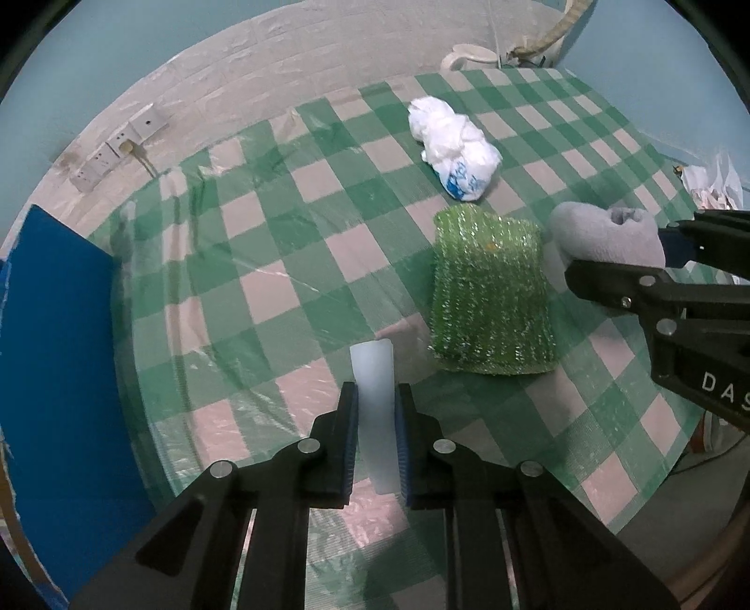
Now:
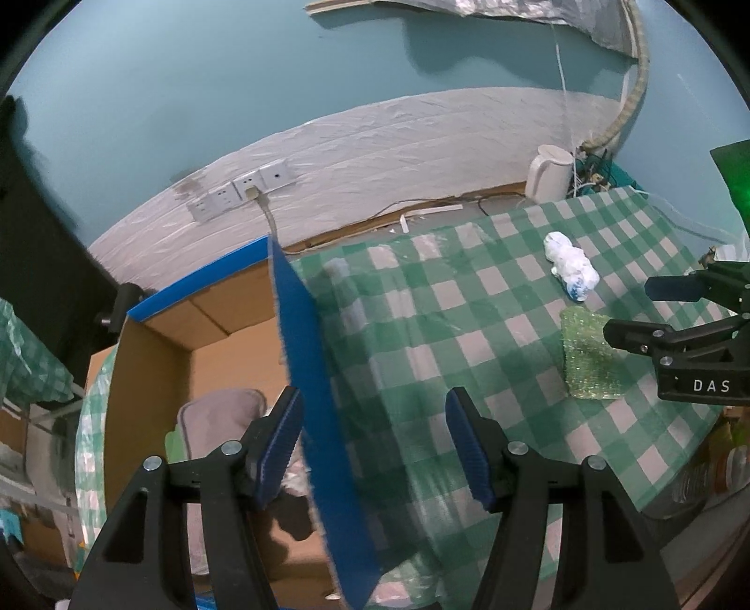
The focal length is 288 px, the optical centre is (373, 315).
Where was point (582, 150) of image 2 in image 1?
[514, 56]
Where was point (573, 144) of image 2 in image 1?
[503, 48]
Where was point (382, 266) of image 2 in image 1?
[167, 196]
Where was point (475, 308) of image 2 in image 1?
[278, 226]
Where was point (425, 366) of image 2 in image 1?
[188, 332]
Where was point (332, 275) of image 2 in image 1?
[124, 224]
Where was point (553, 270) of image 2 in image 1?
[423, 155]
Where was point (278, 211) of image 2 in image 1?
[157, 159]
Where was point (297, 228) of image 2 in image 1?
hidden
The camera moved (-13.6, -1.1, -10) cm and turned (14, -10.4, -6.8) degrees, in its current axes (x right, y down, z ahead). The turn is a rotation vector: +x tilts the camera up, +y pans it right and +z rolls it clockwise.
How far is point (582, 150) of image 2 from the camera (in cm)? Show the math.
In image 1: (514, 56)
Lens distortion: too large to triangulate
Depth ≈ 76.5 cm
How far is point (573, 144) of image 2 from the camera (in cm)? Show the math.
In image 1: (503, 48)
Lens distortion: too large to triangulate
Depth ≈ 75.2 cm
